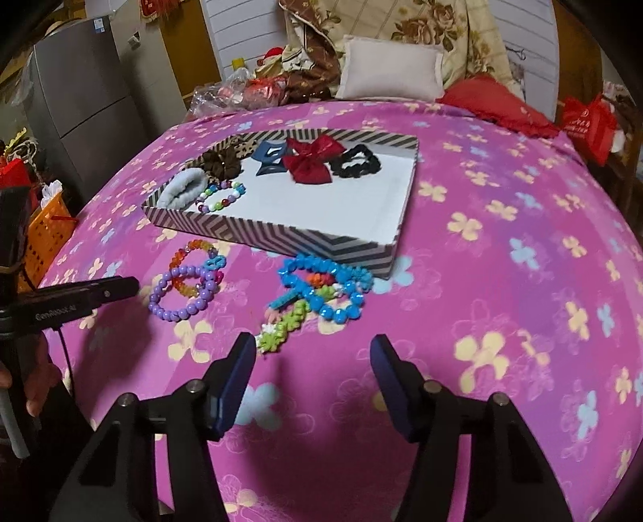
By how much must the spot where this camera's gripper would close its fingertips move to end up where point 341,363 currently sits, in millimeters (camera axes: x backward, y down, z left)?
(-19, 20, -19)

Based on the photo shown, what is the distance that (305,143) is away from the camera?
322mm

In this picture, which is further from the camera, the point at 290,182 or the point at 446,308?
the point at 290,182

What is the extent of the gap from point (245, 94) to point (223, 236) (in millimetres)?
903

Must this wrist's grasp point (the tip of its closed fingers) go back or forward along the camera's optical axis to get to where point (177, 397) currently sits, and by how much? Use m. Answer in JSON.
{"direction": "back", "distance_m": 0.063}

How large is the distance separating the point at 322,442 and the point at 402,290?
0.120 metres

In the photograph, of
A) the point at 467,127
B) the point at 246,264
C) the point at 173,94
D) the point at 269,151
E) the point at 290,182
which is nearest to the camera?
the point at 246,264

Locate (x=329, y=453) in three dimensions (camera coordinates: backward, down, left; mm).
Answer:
(-113, 102, -11)

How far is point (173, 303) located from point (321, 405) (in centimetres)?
16.0

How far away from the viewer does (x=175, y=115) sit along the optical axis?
1.226 metres

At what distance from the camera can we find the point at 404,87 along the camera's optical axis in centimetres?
63.3

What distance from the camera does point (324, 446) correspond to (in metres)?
0.117

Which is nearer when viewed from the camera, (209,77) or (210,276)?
(210,276)

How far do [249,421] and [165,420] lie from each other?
0.278 ft

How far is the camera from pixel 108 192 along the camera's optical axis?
523mm

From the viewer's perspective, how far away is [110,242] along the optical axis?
31.4cm

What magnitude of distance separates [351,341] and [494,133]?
576 mm

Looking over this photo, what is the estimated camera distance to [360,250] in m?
0.169

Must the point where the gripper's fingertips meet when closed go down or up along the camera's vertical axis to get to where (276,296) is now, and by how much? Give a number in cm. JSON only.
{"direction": "up", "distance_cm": 2.0}

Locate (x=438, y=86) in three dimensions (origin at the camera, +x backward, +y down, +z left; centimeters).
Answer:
(-60.8, -69.1, -46.9)

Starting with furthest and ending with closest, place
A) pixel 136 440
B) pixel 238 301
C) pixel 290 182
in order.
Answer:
1. pixel 290 182
2. pixel 238 301
3. pixel 136 440

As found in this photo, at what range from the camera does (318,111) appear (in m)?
0.540

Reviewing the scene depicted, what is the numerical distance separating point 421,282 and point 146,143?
169.6cm

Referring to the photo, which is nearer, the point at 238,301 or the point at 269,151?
the point at 238,301

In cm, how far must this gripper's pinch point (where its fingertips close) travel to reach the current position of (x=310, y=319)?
4.4

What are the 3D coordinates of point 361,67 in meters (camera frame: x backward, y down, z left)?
(-0.679, -0.799, -0.197)

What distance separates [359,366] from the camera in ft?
0.477
